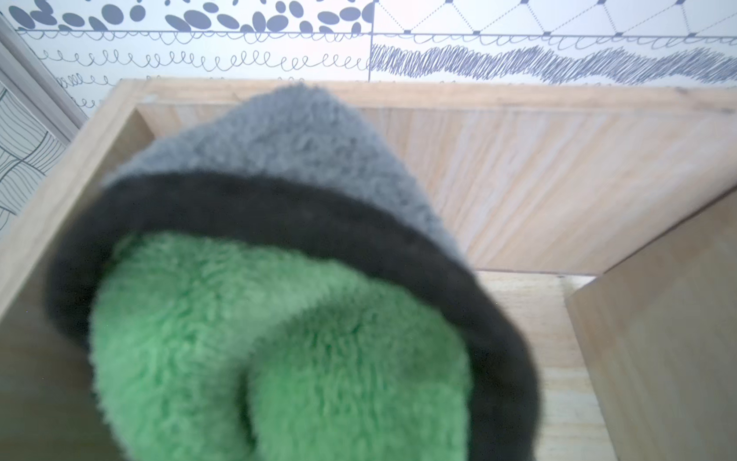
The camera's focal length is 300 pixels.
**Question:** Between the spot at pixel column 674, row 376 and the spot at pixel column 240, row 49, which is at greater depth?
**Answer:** spot at pixel column 240, row 49

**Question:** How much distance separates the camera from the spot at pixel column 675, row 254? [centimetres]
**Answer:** 13.0

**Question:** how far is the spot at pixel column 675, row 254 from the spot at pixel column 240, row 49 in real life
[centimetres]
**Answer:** 37.0

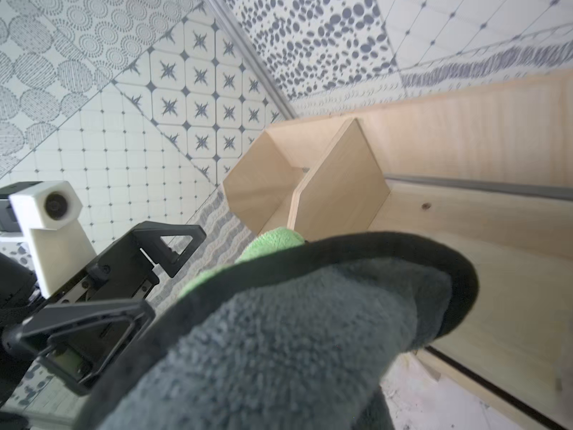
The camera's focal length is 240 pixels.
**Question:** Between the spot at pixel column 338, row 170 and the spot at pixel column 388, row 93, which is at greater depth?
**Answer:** spot at pixel column 388, row 93

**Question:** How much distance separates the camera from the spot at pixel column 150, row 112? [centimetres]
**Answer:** 61.5

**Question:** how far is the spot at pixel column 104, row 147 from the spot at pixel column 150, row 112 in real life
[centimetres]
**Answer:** 13.6

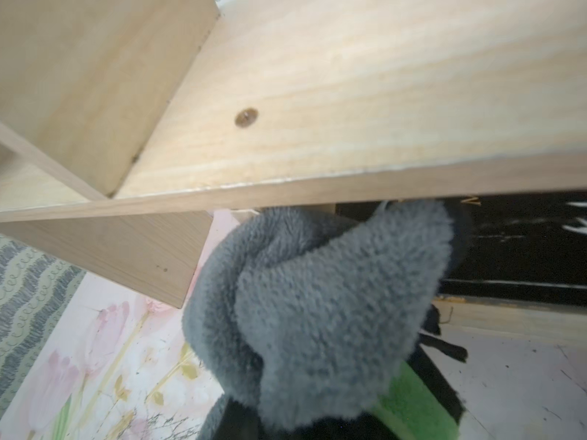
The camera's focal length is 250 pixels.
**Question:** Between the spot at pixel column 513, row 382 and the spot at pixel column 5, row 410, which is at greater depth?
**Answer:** spot at pixel column 5, row 410

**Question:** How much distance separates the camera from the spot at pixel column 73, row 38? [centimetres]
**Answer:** 8.3

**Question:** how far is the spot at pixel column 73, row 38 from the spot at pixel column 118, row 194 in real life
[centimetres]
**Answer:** 5.6

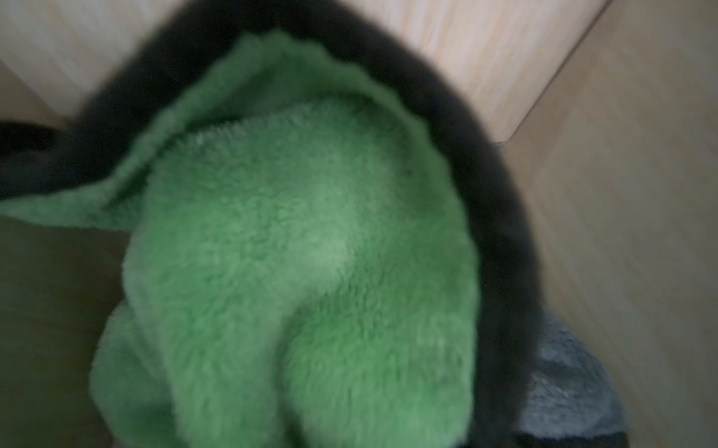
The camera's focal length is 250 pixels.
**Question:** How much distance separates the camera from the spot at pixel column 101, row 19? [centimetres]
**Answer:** 6.8

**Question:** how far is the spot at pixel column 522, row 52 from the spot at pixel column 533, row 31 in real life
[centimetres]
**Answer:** 0.6

